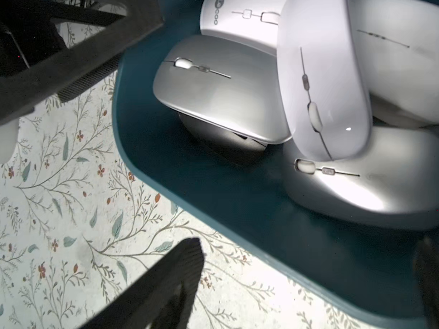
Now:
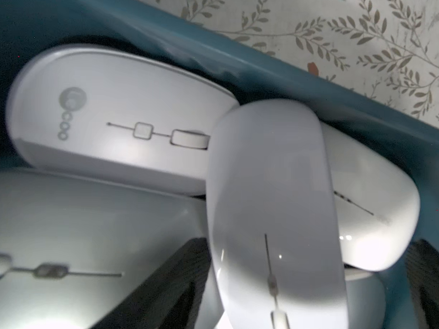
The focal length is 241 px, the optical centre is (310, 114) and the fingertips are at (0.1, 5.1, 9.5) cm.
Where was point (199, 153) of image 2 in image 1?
[275, 27]
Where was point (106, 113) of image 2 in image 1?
[231, 7]
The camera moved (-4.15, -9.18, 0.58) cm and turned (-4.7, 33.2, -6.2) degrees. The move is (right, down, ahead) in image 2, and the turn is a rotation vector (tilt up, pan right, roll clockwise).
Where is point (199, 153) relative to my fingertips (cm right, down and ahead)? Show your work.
Match in image 1: (275, 27)
Lens distortion: small
With the camera's turn undone = (275, 27) rotated by (4.7, -33.2, 6.2) degrees = (108, -42)
Disparity in y = -42 - 153 = -195 px
Pixels from centre = -42 - 114 = -156 px
Depth = (focal length * move down - pixels from centre * move ahead) / disparity = (241 * (-9.18) - (-156) * 0.58) / (-195) = (-2212.38 - (-90.48)) / (-195) = -2121.9 / (-195) = 10.9 cm
Right of the camera = (x - centre x) * depth / focal length = (199 - 310) * 10.9 / 241 = -5.0 cm
Down from the camera = (y - centre y) * depth / focal length = (153 - 114) * 10.9 / 241 = 1.8 cm
Offset = (right, down, depth) - fingertips = (-5.0, 1.8, 10.9) - (0.1, 5.1, 9.5) = (-5.1, -3.3, 1.4) cm
Between the fingers? no
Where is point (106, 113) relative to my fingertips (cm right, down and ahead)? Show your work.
Match in image 1: (231, 7)
Lens distortion: small
With the camera's turn undone = (231, 7) rotated by (4.7, -33.2, 6.2) degrees = (21, -105)
Disparity in y = -105 - 113 = -218 px
Pixels from centre = -105 - 114 = -219 px
Depth = (focal length * move down - pixels from centre * move ahead) / disparity = (241 * (-9.18) - (-219) * 0.58) / (-218) = (-2212.38 - (-127.02)) / (-218) = -2085.36 / (-218) = 9.6 cm
Right of the camera = (x - centre x) * depth / focal length = (106 - 310) * 9.6 / 241 = -8.1 cm
Down from the camera = (y - centre y) * depth / focal length = (113 - 114) * 9.6 / 241 = 0.0 cm
Offset = (right, down, depth) - fingertips = (-8.1, 0.0, 9.6) - (0.1, 5.1, 9.5) = (-8.2, -5.1, 0.1) cm
Between the fingers? no
